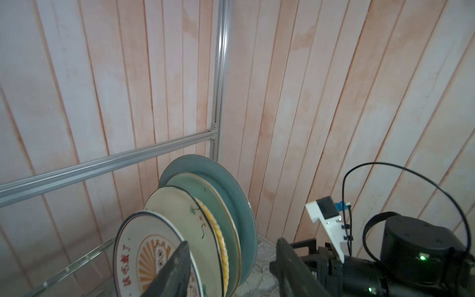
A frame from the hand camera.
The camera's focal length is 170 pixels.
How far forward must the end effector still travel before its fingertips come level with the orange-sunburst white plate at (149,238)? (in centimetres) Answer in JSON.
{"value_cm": 10.4}
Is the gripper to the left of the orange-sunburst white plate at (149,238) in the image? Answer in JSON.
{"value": false}
